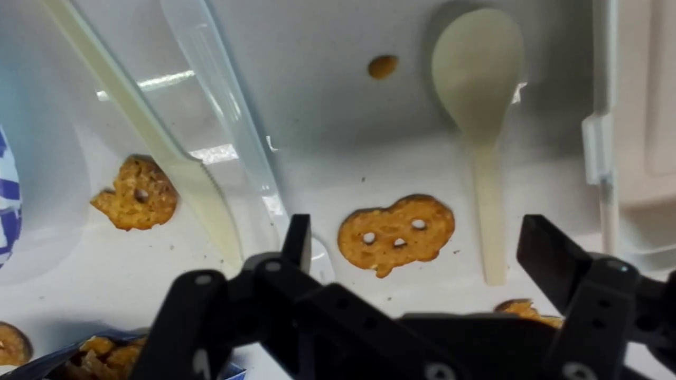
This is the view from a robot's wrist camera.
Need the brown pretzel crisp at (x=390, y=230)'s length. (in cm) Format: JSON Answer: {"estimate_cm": 6}
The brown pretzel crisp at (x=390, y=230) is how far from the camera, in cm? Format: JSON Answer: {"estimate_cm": 20}
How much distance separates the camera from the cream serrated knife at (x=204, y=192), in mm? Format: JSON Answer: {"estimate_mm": 189}
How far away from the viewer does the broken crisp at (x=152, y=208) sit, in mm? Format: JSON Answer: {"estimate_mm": 188}
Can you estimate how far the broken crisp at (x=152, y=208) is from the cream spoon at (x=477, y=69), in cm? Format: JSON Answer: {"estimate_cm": 16}
